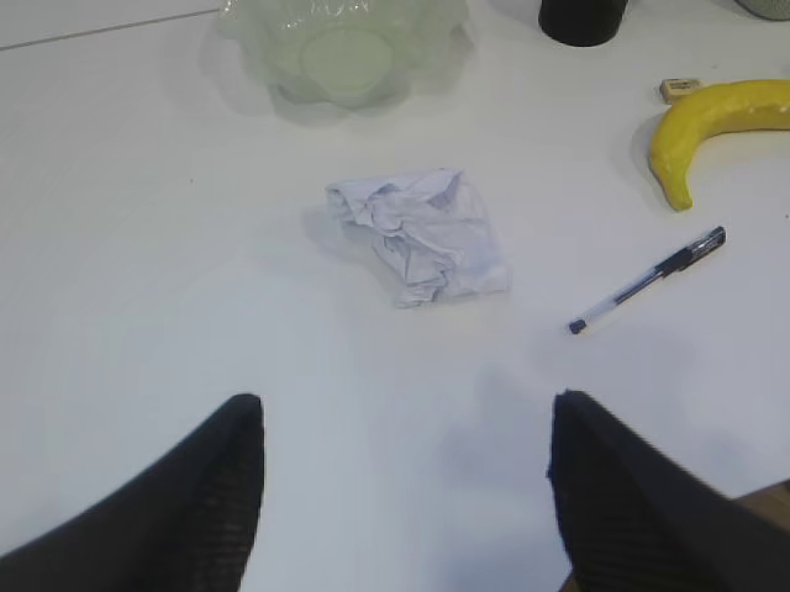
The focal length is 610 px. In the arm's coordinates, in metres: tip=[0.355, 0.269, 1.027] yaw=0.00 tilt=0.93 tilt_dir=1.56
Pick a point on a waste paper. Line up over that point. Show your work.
Waste paper: pixel (419, 234)
Spot straight below the gripper: (390, 581)
Offset right in the image ≈ 0.015 m
Offset up in the image ≈ 0.199 m
Image right, in the arm's axes = (cos(yaw), sin(yaw)) = (cos(0.00), sin(0.00)) = (1.000, 0.000)
Image up, in the arm's axes = (-sin(yaw), cos(yaw)) = (0.000, 1.000)
Move = offset right · image right + offset up · image up = 0.015 · (1.000, 0.000) + 0.199 · (0.000, 1.000) = (0.015, 0.199) m
New position = tip + move = (0.355, 0.269) + (0.015, 0.199) = (0.370, 0.468) m
Distance to move = √(0.015² + 0.199²) = 0.200 m
Lined up before the move (within 0.02 m)? 0.200 ≥ 0.02, so no
